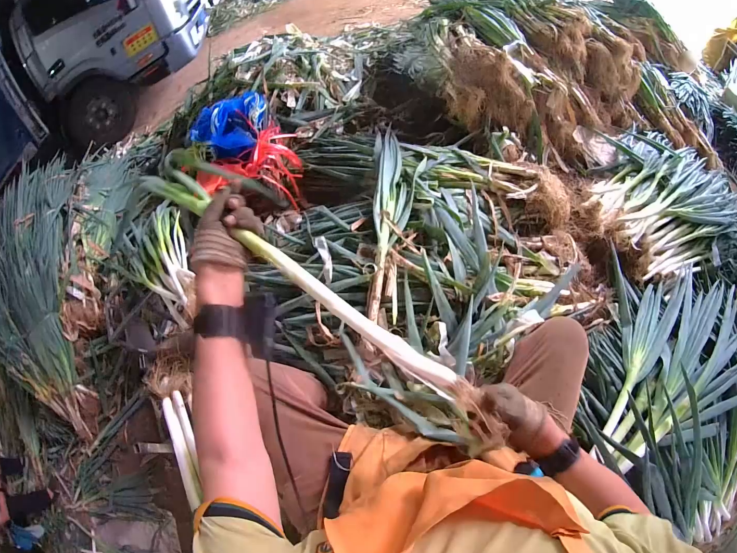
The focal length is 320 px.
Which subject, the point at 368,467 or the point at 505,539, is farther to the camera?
the point at 368,467

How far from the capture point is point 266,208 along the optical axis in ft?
4.15

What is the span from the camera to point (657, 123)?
1.16m

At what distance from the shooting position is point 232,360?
0.32 metres

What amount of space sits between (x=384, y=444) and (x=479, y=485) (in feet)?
0.99

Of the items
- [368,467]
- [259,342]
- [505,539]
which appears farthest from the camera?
[368,467]

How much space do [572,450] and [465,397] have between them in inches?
6.87

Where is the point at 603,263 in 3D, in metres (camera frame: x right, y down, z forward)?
(0.876, -0.053, 0.968)

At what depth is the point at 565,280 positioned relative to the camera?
33.25 inches

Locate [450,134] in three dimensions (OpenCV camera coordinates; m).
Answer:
(0.337, -0.604, 1.234)

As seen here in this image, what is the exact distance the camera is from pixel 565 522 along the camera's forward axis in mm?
155

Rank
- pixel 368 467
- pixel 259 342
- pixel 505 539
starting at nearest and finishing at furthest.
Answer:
pixel 505 539 < pixel 259 342 < pixel 368 467

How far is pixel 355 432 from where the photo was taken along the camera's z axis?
1.611 feet

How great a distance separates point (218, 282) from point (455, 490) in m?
0.32

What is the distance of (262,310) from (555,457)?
0.40 metres

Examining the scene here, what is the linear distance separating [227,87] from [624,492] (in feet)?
6.14

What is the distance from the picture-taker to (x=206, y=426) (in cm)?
27.8

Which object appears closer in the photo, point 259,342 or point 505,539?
point 505,539

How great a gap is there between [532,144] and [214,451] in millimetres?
1479

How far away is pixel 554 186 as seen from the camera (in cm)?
93.0

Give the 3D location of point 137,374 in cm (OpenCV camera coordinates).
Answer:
(-103.1, 42.0, 110.0)

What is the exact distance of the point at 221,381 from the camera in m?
0.31
